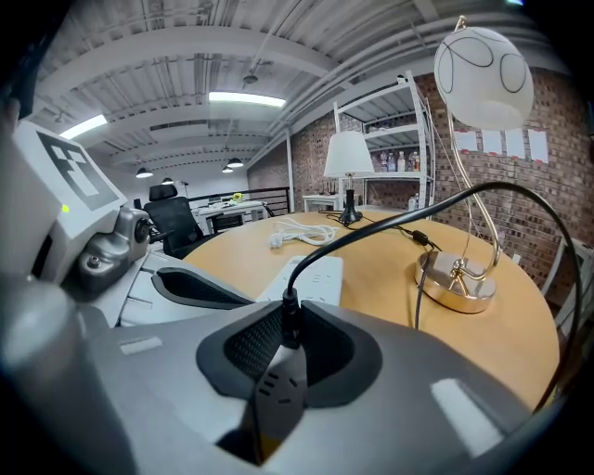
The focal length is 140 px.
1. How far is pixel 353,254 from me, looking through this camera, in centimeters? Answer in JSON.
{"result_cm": 29}
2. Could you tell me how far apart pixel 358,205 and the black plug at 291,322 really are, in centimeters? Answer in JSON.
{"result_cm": 213}
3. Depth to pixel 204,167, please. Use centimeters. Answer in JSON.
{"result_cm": 426}
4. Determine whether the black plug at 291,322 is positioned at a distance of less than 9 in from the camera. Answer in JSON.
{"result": true}
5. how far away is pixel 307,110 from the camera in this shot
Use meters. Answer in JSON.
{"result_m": 2.20}
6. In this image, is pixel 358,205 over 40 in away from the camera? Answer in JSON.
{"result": true}
